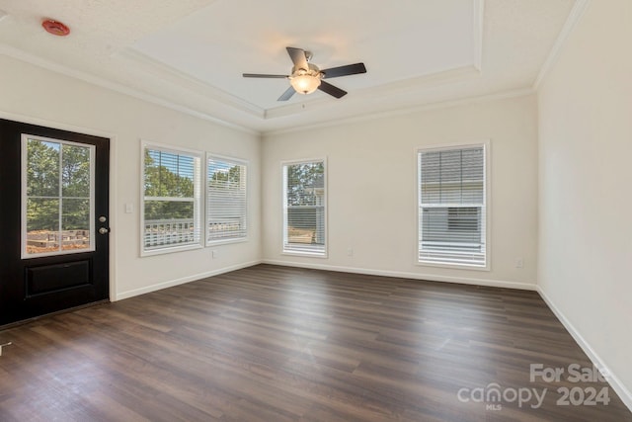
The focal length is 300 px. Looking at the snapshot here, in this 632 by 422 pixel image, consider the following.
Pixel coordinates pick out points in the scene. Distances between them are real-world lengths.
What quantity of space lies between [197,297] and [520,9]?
14.8 ft

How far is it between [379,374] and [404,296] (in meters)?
1.93

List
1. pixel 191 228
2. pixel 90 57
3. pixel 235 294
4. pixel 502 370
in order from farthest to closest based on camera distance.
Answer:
1. pixel 191 228
2. pixel 235 294
3. pixel 90 57
4. pixel 502 370

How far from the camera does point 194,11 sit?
8.14 ft

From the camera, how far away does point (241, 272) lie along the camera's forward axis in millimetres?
5539

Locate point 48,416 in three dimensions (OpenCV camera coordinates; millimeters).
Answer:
(-1526, 1174, 1733)

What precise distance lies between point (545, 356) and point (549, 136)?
2451mm

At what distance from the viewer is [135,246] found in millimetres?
4133

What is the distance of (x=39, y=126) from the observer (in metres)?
3.26

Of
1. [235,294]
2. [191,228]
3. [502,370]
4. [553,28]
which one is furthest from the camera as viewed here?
[191,228]

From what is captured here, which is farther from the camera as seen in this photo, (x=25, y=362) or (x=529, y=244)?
(x=529, y=244)

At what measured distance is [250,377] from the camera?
2.12 metres

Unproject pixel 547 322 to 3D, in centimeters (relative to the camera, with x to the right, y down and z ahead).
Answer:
(231, 111, 302)

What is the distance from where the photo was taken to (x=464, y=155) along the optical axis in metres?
4.60

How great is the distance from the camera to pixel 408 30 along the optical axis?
2.97 metres

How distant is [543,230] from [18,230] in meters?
5.93

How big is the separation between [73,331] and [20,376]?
2.70 ft

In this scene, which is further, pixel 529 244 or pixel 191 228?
pixel 191 228

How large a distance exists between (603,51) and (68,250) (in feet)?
17.4

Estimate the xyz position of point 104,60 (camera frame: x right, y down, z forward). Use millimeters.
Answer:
(-2291, -1624, 3281)

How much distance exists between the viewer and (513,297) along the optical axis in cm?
384

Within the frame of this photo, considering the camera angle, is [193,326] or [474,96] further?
[474,96]

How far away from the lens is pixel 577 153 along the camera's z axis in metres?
2.59
